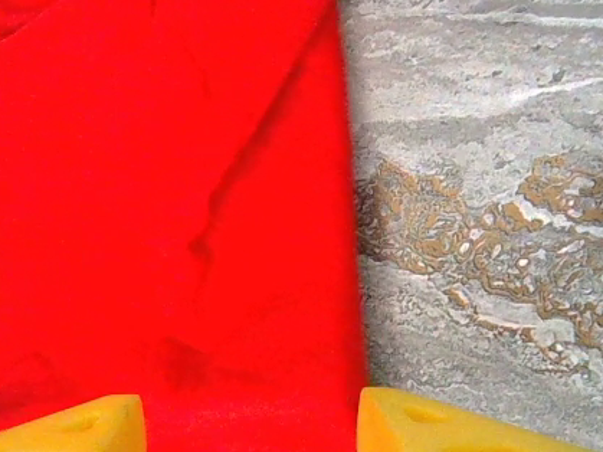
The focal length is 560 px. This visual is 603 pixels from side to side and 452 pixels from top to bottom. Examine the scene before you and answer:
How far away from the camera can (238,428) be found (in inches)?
6.73

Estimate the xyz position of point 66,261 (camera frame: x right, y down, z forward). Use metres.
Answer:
(-0.087, 0.013, 0.201)

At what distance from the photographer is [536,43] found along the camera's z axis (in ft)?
0.447

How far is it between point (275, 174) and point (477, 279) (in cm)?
6.1

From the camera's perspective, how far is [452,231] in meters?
0.148

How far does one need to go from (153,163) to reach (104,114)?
0.028m

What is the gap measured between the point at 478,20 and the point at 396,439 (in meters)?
0.108

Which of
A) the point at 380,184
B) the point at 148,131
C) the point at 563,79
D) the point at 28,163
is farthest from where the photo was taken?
the point at 28,163

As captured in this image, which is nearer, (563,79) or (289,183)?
(563,79)

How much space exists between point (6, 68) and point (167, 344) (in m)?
0.127

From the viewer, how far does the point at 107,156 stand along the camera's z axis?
0.188 metres

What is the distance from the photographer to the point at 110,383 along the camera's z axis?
0.193 metres

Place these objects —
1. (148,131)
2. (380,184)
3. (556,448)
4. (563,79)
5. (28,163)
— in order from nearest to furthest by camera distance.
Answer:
(556,448)
(563,79)
(380,184)
(148,131)
(28,163)

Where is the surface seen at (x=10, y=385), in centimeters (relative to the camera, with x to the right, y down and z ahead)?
(-11.7, 6.4, 21.7)

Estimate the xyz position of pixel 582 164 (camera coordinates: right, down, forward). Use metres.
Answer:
(0.063, -0.014, 0.134)

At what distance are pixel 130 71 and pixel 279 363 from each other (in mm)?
106

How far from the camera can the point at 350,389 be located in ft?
0.512

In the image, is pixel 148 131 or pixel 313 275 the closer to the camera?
pixel 313 275

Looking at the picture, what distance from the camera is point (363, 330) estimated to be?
15.8cm

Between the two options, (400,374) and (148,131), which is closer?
(400,374)

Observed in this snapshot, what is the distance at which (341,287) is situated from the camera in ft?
0.514

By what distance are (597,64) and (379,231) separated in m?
0.064

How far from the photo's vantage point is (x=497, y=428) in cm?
7.9
